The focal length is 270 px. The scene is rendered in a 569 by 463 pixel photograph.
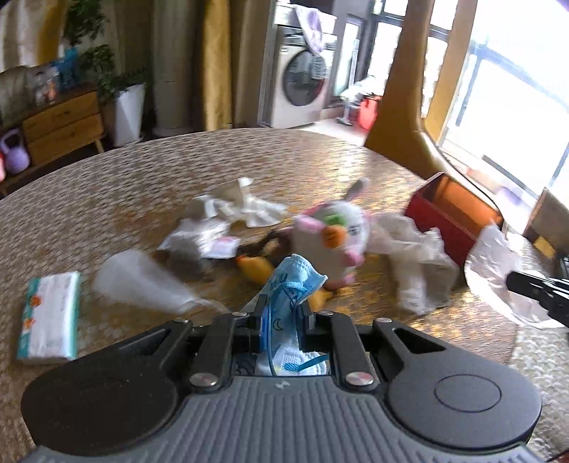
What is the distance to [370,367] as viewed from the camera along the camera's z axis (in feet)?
0.202

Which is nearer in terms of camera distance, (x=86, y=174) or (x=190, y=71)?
(x=86, y=174)

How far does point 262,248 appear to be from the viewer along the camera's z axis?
33.7 centimetres

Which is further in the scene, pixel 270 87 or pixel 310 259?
pixel 270 87

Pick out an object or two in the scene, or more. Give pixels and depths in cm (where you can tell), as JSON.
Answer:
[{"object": "clear plastic bag", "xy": [142, 281]}, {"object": "tissue pack", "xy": [50, 317]}, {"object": "cloth", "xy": [491, 256]}, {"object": "patterned table", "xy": [149, 167], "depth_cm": 46.0}]

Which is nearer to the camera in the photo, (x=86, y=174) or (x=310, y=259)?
(x=310, y=259)

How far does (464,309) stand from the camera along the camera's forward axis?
304 mm

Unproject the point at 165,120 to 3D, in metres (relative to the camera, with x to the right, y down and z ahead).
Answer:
(-0.765, -0.763, 1.510)

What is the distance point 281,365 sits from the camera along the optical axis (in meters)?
0.116

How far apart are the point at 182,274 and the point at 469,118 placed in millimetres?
2539

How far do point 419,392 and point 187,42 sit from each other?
5.634 ft

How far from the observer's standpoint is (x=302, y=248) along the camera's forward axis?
0.287 meters

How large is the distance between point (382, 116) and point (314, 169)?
482 millimetres

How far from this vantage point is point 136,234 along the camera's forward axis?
13.17 inches

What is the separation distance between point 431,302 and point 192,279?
0.302m

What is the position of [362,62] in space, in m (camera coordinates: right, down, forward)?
(0.806, -1.733, 2.153)

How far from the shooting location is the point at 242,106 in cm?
152.5

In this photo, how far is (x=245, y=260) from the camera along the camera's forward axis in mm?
303
